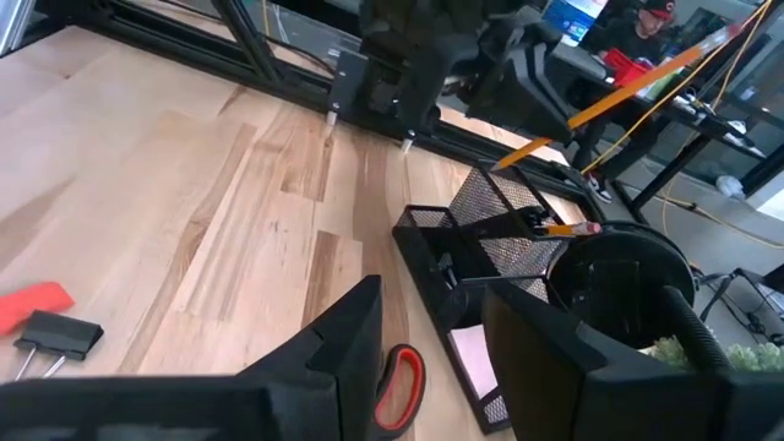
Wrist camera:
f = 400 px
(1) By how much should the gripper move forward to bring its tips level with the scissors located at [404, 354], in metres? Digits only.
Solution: 0.145
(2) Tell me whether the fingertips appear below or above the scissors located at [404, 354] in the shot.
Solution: above
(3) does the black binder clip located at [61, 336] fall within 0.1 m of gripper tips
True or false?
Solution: false
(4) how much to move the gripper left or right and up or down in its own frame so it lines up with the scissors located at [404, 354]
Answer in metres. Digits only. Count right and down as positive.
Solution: (-0.008, 0.141)
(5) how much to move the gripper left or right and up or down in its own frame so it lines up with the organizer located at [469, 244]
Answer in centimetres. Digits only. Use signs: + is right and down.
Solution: (5.5, 9.8)
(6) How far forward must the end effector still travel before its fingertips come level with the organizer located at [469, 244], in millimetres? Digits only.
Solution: 250
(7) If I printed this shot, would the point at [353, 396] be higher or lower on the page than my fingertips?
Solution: lower
